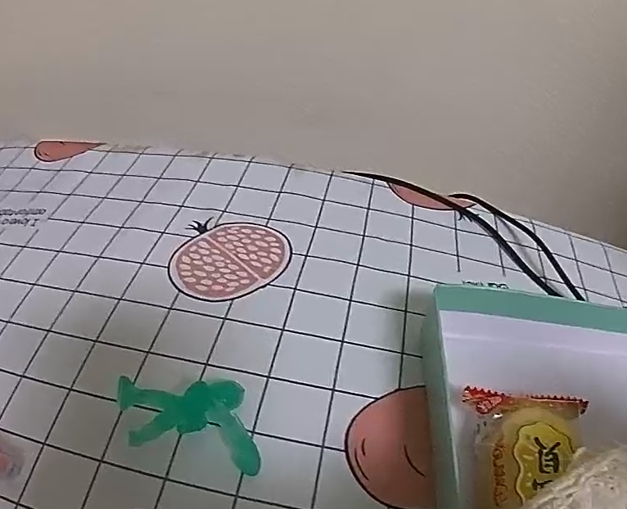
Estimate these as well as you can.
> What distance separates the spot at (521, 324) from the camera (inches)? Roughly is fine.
9 in.
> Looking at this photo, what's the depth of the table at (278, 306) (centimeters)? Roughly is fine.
That's 25 cm.
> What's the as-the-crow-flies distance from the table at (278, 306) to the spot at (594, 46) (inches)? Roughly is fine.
They're about 12 in apart.
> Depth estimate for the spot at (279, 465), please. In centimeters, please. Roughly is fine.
I'd say 18 cm.
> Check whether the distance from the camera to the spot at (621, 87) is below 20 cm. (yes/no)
No
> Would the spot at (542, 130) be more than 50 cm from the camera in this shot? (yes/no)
No
